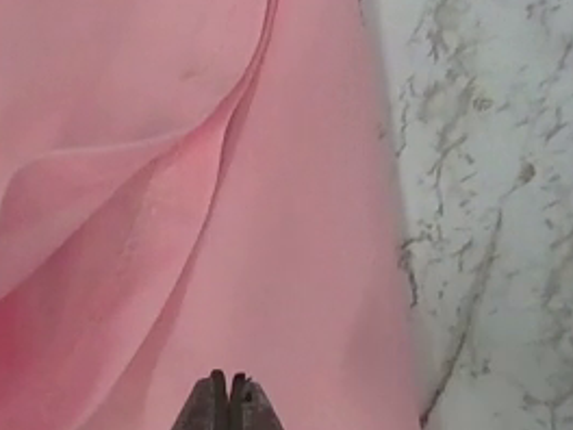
Q: The spot at column 567, row 72 and the spot at column 480, row 324: distance? [centimeters] Digits only.
A: 5.7
Q: I'd like the distance from the camera to the spot at column 567, row 72. [centimeters] Digits only.
A: 18.6
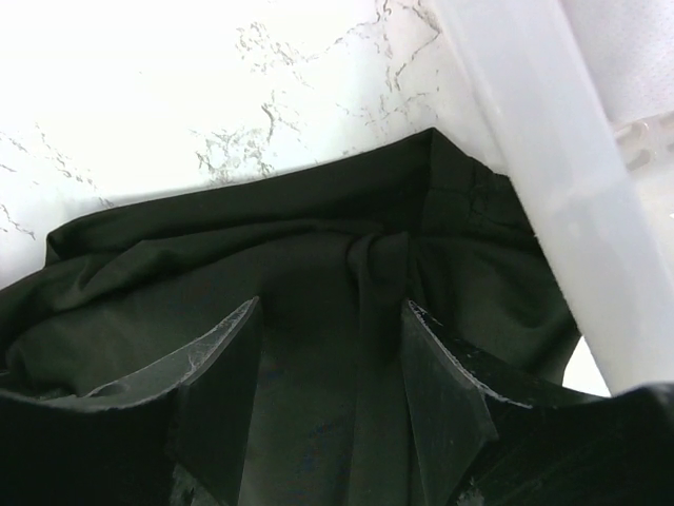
Q: The spot at column 163, row 95 and the spot at column 588, row 419: distance? [centimeters] Digits only.
A: 18.3
Q: I'd like the distance from the camera to the spot at column 475, row 192. [centimeters] Digits only.
A: 14.4
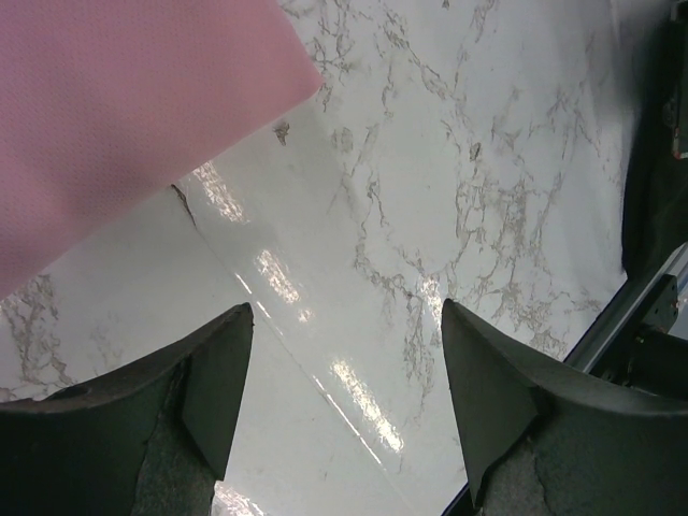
Q: The spot at column 392, row 325 and the spot at column 57, row 288: distance? [centimeters] Digits only.
A: 16.6
Q: I'd like the distance from the camera to the spot at column 57, row 288. [centimeters] Digits only.
A: 15.1
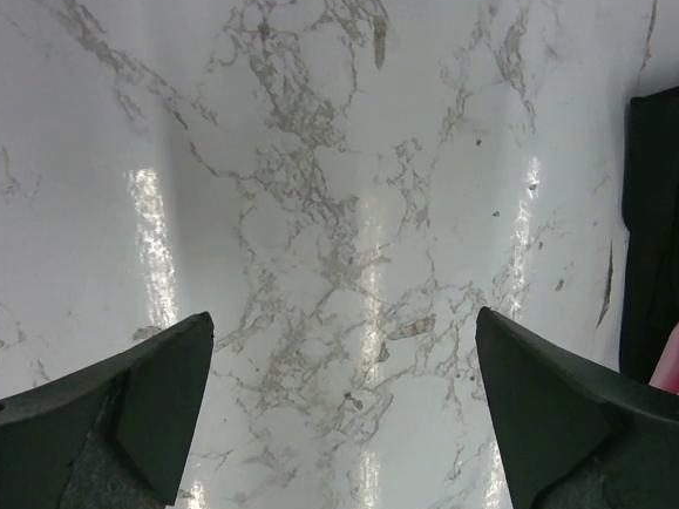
Q: The spot at column 426, row 341 and the spot at column 18, row 235: distance? [centimeters] Digits only.
A: 19.2
Q: I'd like the distance from the camera to the spot at column 400, row 419. [centimeters] Digits only.
A: 25.1
